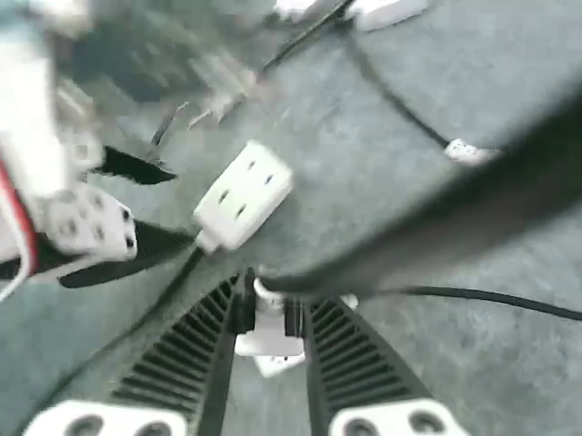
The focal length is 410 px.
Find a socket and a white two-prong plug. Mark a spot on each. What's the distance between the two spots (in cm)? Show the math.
Socket: pixel (244, 195), depth ≈ 21.9 cm
White two-prong plug: pixel (267, 338), depth ≈ 12.6 cm
Offset in the image plane ≈ 5.1 cm
Depth offset = 21.9 - 12.6 = 9.3 cm
Distance = √(offset in the image plane² + depth offset²) = √(5.1² + 9.3²) = 10.6 cm
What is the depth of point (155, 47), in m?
0.274
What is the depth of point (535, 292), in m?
0.226
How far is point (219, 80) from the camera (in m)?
0.267
